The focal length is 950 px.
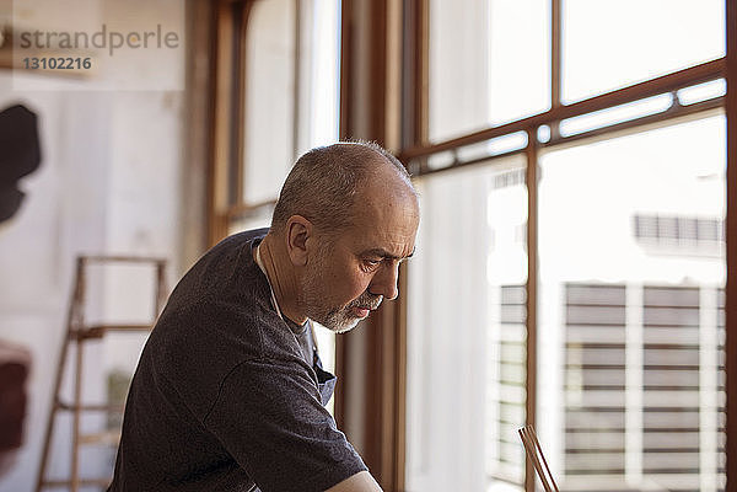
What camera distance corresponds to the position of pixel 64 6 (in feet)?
16.3

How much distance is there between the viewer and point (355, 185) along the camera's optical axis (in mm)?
1653

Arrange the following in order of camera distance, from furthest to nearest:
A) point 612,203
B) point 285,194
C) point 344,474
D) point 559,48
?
point 612,203 → point 559,48 → point 285,194 → point 344,474

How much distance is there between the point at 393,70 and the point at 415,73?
0.29 ft

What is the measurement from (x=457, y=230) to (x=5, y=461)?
9.27ft

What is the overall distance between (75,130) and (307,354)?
3.55 metres

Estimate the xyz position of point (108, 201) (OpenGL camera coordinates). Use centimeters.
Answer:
(-139, 24, -511)

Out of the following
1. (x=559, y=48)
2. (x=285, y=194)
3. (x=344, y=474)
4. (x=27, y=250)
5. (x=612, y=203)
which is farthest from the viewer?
(x=612, y=203)

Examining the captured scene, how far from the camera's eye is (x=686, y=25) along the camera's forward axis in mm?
2348

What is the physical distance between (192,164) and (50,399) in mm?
1476

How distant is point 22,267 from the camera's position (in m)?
4.89

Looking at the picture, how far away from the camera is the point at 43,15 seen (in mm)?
4934

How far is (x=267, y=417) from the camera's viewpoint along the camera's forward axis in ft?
4.92

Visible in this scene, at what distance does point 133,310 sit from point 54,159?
0.90 m

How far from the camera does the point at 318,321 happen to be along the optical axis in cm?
177

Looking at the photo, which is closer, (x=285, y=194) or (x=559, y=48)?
(x=285, y=194)

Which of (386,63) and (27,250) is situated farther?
(27,250)

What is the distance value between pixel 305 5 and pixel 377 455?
2.20 metres

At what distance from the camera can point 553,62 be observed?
8.88 feet

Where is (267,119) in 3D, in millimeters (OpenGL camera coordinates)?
(-531, 660, -5000)

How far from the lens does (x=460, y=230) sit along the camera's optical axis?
3.40m

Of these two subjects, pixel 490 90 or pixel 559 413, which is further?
pixel 559 413

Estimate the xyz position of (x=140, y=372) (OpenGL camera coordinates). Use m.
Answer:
(-0.43, -0.24, -1.81)
